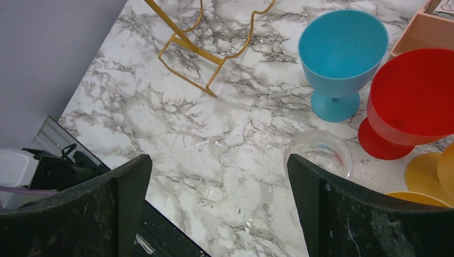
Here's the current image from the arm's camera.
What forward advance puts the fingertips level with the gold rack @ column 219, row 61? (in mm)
296 mm along the approach axis.

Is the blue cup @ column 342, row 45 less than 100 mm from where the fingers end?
no

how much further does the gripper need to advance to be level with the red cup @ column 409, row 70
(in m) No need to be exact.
The red cup @ column 409, row 70: 0.11 m.

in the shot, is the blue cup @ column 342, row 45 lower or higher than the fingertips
The blue cup @ column 342, row 45 is higher in the shot.

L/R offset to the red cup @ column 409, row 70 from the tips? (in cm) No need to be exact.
My estimate is 18 cm right.

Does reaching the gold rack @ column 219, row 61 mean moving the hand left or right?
Left, as far as I can tell.

